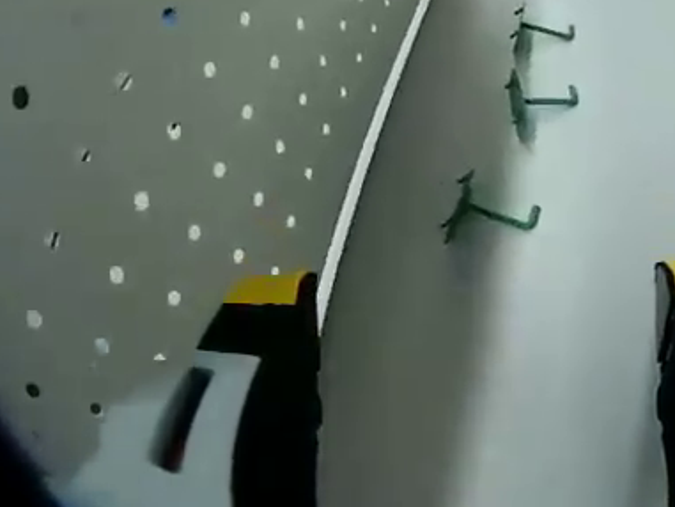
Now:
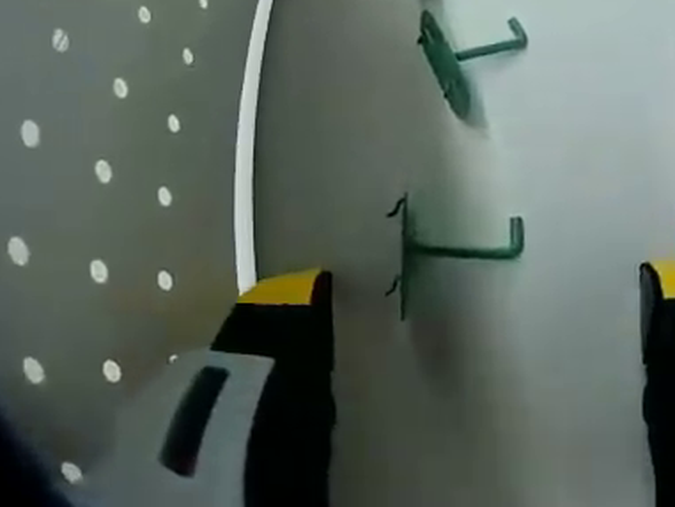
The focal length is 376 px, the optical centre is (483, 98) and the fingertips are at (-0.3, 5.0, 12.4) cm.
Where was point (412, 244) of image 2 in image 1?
[466, 202]
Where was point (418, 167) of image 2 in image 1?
[484, 159]
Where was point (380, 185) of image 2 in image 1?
[458, 160]
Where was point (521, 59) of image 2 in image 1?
[572, 113]
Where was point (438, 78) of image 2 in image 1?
[512, 111]
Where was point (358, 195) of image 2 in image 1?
[441, 165]
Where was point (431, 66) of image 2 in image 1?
[510, 102]
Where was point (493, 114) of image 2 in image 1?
[541, 141]
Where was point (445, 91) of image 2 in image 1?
[514, 119]
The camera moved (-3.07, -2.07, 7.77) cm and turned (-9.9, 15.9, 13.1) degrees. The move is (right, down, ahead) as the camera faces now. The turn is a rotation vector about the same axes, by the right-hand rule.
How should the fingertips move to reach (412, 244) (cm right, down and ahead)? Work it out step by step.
Match in image 1: (466, 202)
Lens distortion: small
Without the rotation = (466, 202) rotated by (9.9, -15.9, -13.1) degrees = (378, 151)
Disparity in y = 151 − 244 = -93 px
Pixels from centre = 151 − 98 = 53 px
Depth = (focal length × move down − pixels from centre × move ahead) / disparity = (376 × (-2.07) − 53 × 7.77) / (-93) = (-778.32 − 411.81) / (-93) = -1190.13 / (-93) = 12.8 cm
Right of the camera ≈ -2.6 cm
Down from the camera ≈ 5.3 cm
From the fingertips = (right, down, depth) − fingertips = (-2.6, 5.3, 12.8) − (-0.3, 5.0, 12.4) = (-2.3, 0.3, 0.4) cm
Between the fingers? maybe
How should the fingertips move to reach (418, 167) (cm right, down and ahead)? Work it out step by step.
Match in image 1: (484, 159)
Lens distortion: small
Without the rotation = (484, 159) rotated by (9.9, -15.9, -13.1) degrees = (385, 105)
Disparity in y = 105 − 167 = -62 px
Pixels from centre = 105 − 98 = 7 px
Depth = (focal length × move down − pixels from centre × move ahead) / disparity = (376 × (-2.07) − 7 × 7.77) / (-62) = (-778.32 − 54.39) / (-62) = -832.71 / (-62) = 13.4 cm
Right of the camera = (x − centre x) × depth / focal length = (418 − 483) × 13.4 / 376 = -2.3 cm
Down from the camera = (y − centre y) × depth / focal length = (167 − 98) × 13.4 / 376 = 2.5 cm
From the fingertips = (right, down, depth) − fingertips = (-2.3, 2.5, 13.4) − (-0.3, 5.0, 12.4) = (-2.0, -2.5, 1.0) cm
Between the fingers? no
